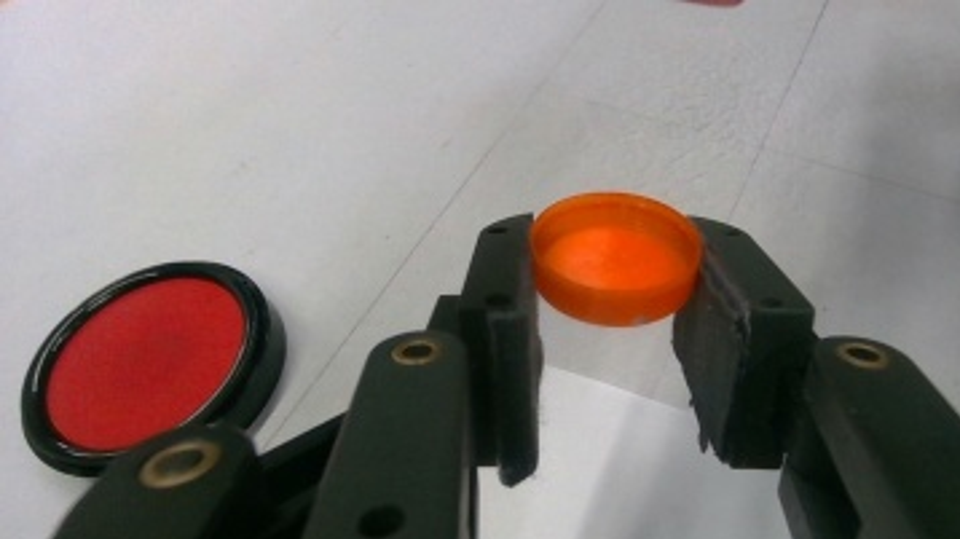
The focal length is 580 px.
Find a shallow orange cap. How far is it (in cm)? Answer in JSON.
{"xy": [618, 253], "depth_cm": 8.8}
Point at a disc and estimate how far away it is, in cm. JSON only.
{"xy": [146, 363], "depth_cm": 16.5}
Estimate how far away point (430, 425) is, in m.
0.06
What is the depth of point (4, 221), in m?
0.22
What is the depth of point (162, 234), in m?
0.21
